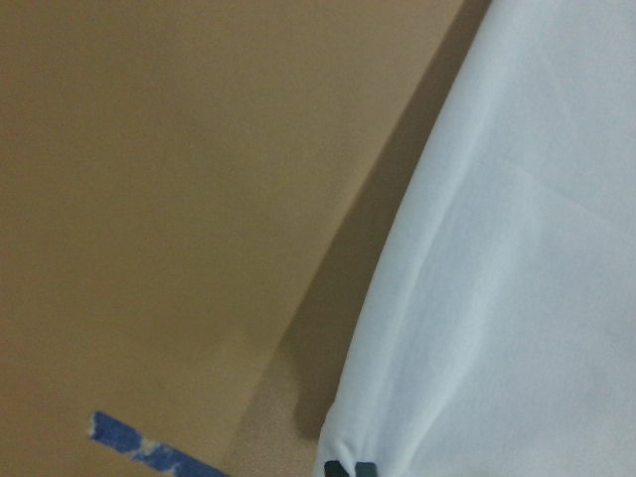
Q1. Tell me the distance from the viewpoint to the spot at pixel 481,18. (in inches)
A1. It's roughly 7.4 in from the lens.

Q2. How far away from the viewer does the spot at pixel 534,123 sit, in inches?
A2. Depth: 7.7 in.

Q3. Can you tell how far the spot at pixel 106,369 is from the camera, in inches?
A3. Approximately 6.6 in.

